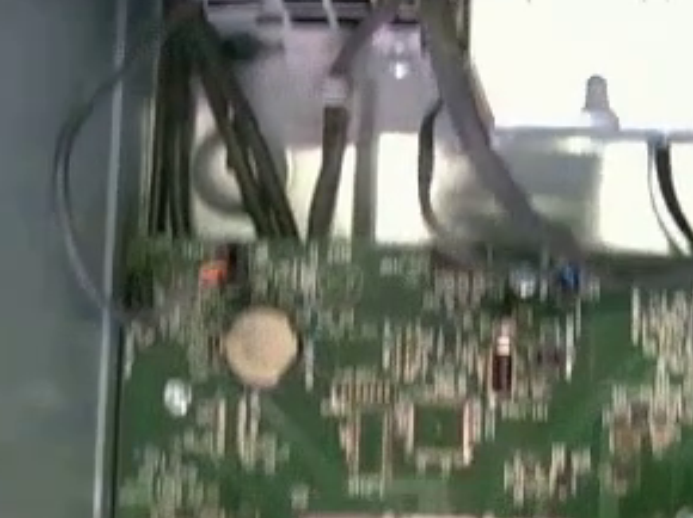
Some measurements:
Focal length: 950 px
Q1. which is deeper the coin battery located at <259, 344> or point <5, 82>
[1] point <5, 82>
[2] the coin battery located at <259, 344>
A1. 2

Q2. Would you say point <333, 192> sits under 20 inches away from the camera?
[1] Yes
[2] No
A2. 1

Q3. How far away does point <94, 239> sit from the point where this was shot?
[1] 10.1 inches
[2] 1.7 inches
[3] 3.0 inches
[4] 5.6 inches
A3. 1

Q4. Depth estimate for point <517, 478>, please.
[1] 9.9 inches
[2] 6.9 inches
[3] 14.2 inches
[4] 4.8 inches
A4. 1

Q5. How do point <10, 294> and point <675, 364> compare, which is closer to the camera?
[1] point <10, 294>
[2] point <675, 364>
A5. 1

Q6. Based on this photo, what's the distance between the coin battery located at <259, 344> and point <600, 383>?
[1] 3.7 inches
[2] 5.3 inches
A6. 1

